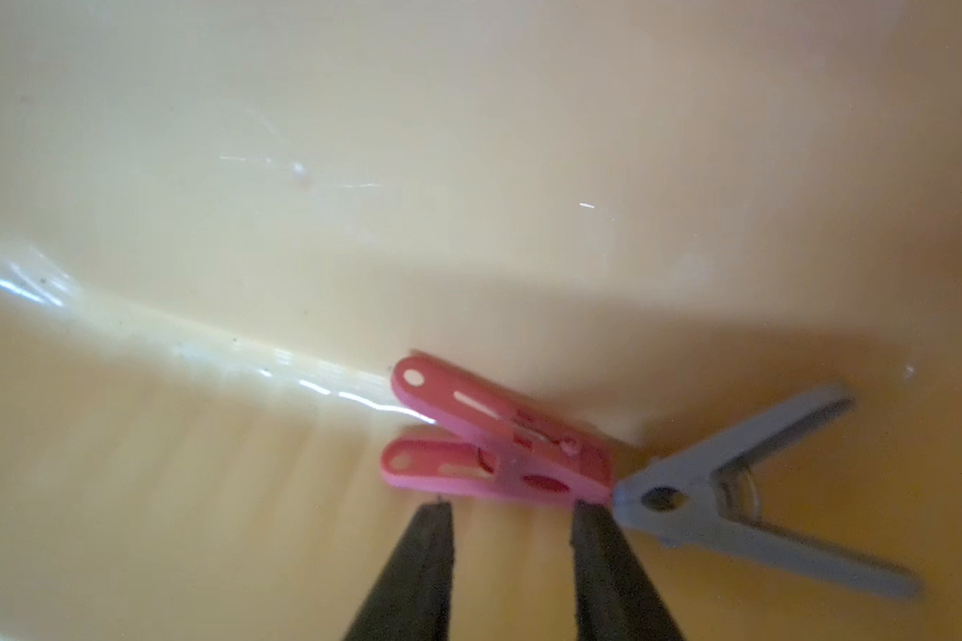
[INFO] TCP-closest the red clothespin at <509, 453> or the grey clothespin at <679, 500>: The red clothespin.
